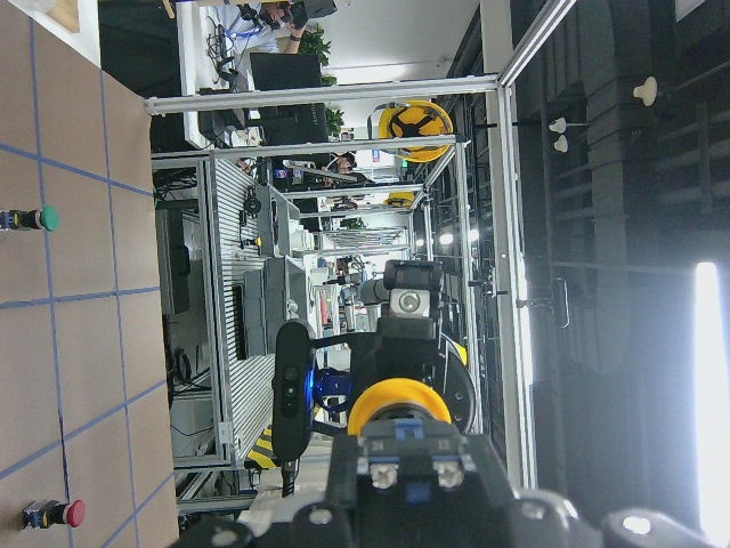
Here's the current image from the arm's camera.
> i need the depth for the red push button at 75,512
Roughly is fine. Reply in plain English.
The depth is 31 inches.
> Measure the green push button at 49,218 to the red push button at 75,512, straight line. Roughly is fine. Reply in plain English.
Estimated: 17 inches.
